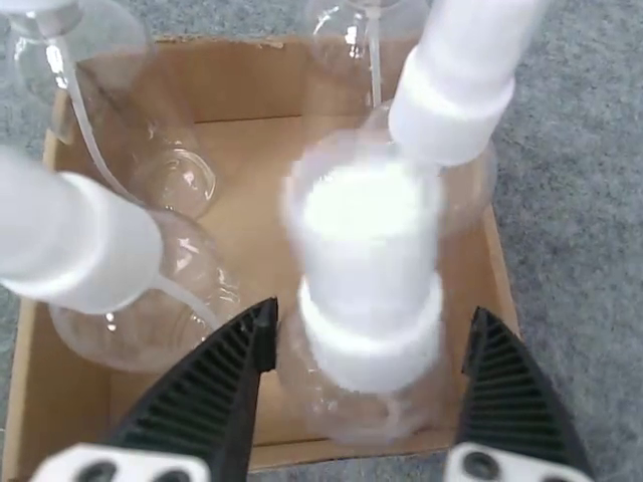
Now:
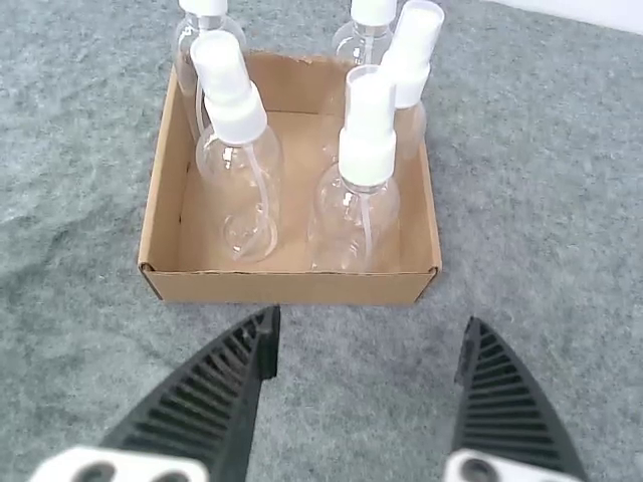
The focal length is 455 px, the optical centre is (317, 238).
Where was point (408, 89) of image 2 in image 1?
[467, 134]
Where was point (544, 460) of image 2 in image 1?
on the gripper
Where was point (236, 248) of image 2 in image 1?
hidden
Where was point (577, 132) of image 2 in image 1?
out of view
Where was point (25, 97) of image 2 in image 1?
out of view
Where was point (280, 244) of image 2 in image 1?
hidden
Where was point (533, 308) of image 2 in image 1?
out of view
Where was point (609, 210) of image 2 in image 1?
out of view
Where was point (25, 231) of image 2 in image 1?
out of view
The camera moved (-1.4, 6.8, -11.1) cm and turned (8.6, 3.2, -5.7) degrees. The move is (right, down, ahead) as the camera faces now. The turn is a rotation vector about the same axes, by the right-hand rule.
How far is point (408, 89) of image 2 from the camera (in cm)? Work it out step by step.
In image 1: (467, 134)
Lens distortion: small
Without the rotation = (467, 134) rotated by (-8.6, -3.2, 5.7) degrees = (442, 219)
Disparity in y = 219 - 89 = 130 px
Pixels from centre = 219 - 238 = -19 px
Depth = (focal length * move down - pixels from centre * move ahead) / disparity = (455 * 6.8 - (-19) * (-11.1)) / 130 = (3094 - 210.9) / 130 = 2883.1 / 130 = 22.2 cm
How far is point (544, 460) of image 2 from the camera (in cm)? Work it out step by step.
In image 1: it moves with the camera, so can't triangulate
Estimated depth: about 7.9 cm
